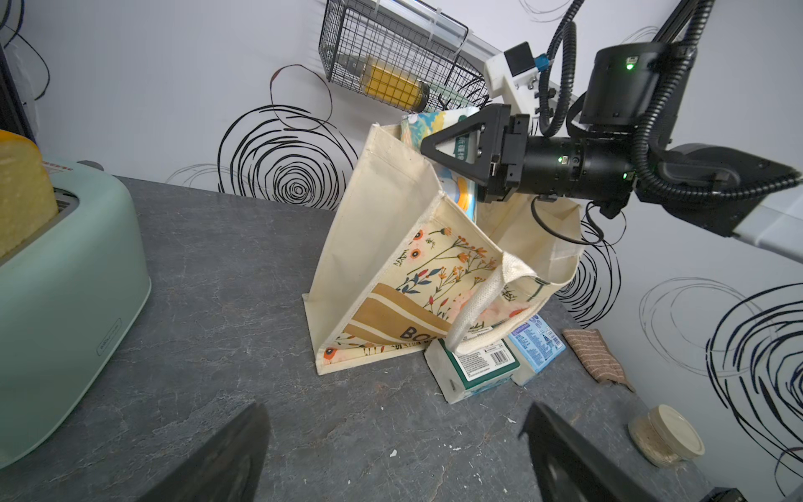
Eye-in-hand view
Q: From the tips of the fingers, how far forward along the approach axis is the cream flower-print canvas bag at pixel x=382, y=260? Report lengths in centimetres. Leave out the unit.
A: 21.2
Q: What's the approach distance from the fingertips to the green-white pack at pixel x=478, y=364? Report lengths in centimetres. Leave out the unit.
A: 26.3
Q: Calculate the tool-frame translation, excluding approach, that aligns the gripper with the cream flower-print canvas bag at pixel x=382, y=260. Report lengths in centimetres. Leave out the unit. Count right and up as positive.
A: -1.7, -5.8
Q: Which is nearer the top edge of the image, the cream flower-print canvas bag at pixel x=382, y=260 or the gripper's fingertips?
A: the cream flower-print canvas bag at pixel x=382, y=260
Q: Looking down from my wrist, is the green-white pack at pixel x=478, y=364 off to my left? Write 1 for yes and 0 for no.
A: 0
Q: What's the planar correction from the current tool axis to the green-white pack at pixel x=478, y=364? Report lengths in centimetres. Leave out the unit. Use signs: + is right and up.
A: 12.8, -26.2
